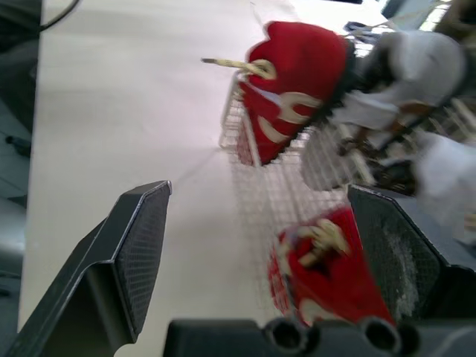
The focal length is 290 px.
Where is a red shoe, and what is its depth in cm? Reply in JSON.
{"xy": [308, 56], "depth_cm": 21.1}
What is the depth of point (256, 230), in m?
0.310
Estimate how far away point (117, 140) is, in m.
0.338
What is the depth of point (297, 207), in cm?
33.2
